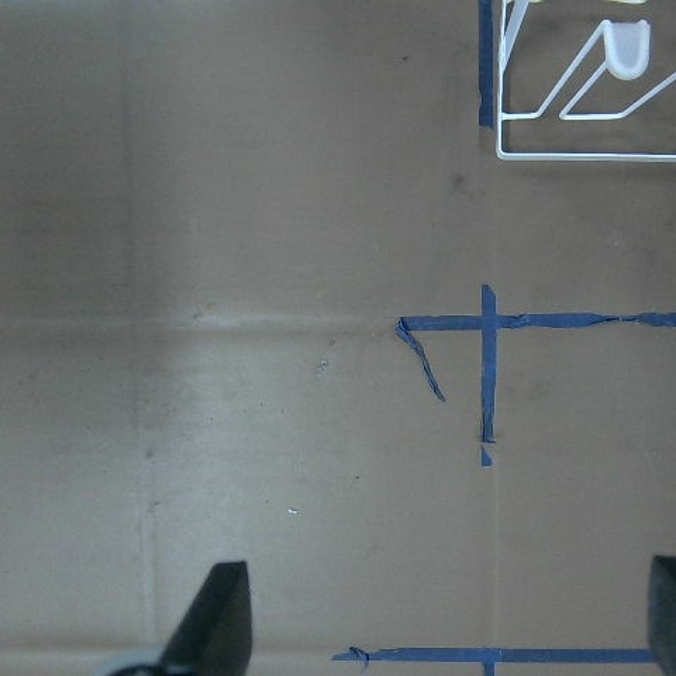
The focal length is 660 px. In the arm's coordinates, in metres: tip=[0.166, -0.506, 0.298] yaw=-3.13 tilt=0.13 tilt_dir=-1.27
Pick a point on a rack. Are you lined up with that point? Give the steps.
Rack: at (671, 85)
Where the gripper would land: (433, 425)
Offset right in the picture ≈ 0.167 m
Offset up in the picture ≈ 0.229 m
Picture right, in the arm's axes = (cos(yaw), sin(yaw)) = (cos(-3.13), sin(-3.13)) = (-1.000, -0.012)
Picture up, in the arm's axes = (-sin(yaw), cos(yaw)) = (0.012, -1.000)
Move = offset right × picture right + offset up × picture up = 0.167 × (-1.000, -0.012) + 0.229 × (0.012, -1.000) = (-0.164, -0.231) m
Goal = tip + move = (0.166, -0.506) + (-0.164, -0.231) = (0.002, -0.737) m
Length of the move = √((-0.164)² + (-0.231)²) = 0.283 m
Lined up (within 0.02 m)? 0.283 ≥ 0.02, so no
